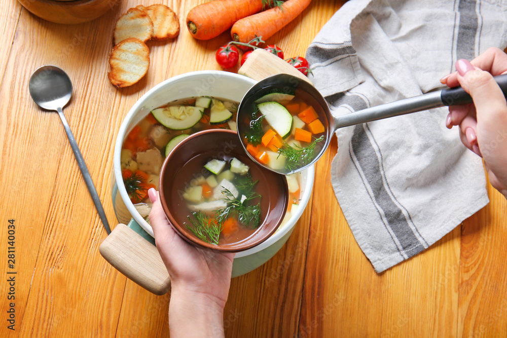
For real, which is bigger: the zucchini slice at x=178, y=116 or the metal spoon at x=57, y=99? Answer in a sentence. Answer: If the zucchini slice at x=178, y=116 and the metal spoon at x=57, y=99 were placed side by side, the bigger would be the metal spoon.
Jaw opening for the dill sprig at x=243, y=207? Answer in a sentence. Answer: The real-world width of the dill sprig at x=243, y=207 is close to 1.3 in.
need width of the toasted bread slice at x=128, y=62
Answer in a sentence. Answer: The real-world width of the toasted bread slice at x=128, y=62 is close to 1.7 in.
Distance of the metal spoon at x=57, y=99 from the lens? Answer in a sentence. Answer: The distance between the lens and the metal spoon at x=57, y=99 is 20.3 in.
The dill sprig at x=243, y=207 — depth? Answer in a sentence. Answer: The depth of the dill sprig at x=243, y=207 is 16.6 in.
